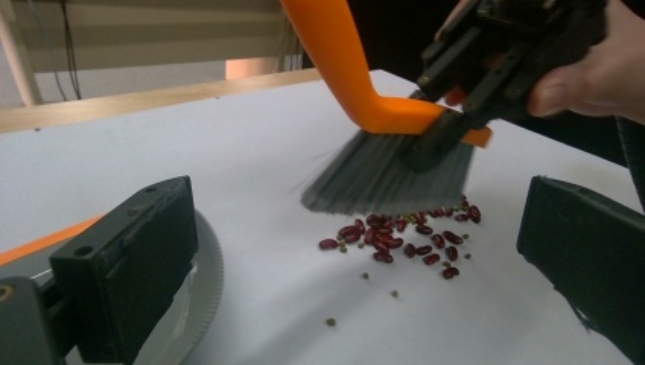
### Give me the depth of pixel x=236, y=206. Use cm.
I'd say 28 cm.

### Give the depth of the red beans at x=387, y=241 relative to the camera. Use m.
I'd estimate 0.27 m.

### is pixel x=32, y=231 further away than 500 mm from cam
No

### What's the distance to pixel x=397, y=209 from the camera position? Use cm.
22 cm.

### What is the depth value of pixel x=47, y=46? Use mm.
Approximately 1178 mm.

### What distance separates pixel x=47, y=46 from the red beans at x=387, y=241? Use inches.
About 58 in, straight-line.

